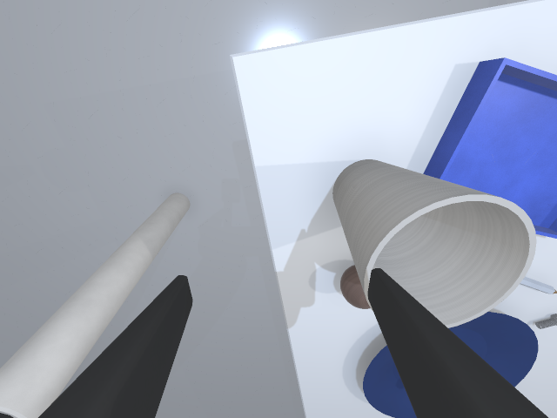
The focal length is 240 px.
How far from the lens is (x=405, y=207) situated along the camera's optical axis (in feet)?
0.368

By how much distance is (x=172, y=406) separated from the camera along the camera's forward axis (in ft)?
5.184

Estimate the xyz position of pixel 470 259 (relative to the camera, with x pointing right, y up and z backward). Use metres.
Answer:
(0.116, -0.030, -0.147)

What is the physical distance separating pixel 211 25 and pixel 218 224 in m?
0.693

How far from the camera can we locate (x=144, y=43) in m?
0.762

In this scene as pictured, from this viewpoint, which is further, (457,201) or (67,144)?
(67,144)

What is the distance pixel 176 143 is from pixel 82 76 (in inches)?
13.38

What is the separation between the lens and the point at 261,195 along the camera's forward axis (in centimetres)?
22.2

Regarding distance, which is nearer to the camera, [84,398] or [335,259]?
[84,398]

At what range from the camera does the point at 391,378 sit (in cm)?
33.6

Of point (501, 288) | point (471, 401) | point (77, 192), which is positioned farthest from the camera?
point (77, 192)

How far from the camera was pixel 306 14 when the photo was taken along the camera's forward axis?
748 millimetres

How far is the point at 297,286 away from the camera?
0.268 metres

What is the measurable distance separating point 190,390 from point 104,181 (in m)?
1.367

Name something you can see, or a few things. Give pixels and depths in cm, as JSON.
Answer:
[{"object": "cup", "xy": [437, 246], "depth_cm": 16.9}, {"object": "ball", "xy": [353, 288], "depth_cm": 22.7}, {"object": "tray", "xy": [506, 139], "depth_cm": 20.6}, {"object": "bolt", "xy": [547, 322], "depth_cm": 29.9}]

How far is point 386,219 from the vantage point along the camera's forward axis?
116 mm

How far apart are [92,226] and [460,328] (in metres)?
1.235

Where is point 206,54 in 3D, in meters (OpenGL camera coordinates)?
(-0.230, 0.494, -0.781)
